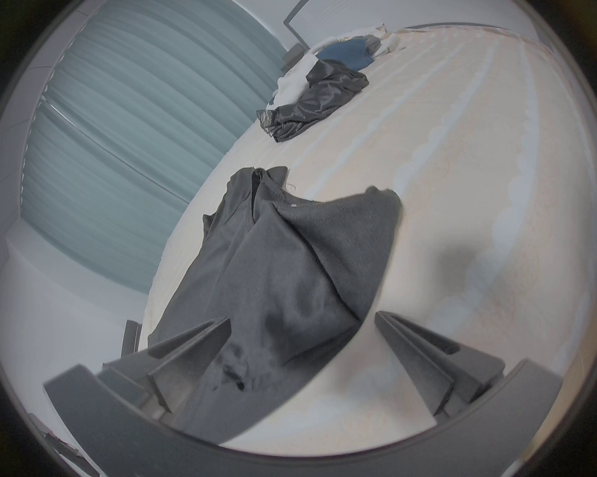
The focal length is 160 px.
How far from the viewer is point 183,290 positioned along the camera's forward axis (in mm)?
275

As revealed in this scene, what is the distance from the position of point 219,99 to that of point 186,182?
32.87 inches

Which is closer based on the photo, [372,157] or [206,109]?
[372,157]

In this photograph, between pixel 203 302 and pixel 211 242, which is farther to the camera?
pixel 211 242

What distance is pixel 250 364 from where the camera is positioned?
107 mm

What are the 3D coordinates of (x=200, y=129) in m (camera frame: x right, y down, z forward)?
(-0.870, -0.979, 1.128)

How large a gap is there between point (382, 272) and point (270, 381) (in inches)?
4.25

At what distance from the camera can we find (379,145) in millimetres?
134

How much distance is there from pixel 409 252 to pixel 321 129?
0.232 metres

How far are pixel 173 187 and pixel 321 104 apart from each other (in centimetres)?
167.3

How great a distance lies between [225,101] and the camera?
1.076 meters

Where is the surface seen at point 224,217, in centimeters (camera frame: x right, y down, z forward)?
(-14.6, -4.1, 29.8)

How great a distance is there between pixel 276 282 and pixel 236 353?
0.077m

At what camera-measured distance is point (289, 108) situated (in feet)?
0.826

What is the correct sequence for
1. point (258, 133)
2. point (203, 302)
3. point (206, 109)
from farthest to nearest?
point (206, 109)
point (258, 133)
point (203, 302)

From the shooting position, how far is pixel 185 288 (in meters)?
0.275

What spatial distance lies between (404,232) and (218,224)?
310mm

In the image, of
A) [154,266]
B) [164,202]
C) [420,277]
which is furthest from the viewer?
[154,266]

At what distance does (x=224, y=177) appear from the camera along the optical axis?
534mm

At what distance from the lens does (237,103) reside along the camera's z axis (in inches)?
44.37

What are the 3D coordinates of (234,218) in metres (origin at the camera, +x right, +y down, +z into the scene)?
(-0.110, -0.035, 0.268)

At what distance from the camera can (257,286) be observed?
137 mm

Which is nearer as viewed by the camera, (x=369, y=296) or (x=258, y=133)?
(x=369, y=296)
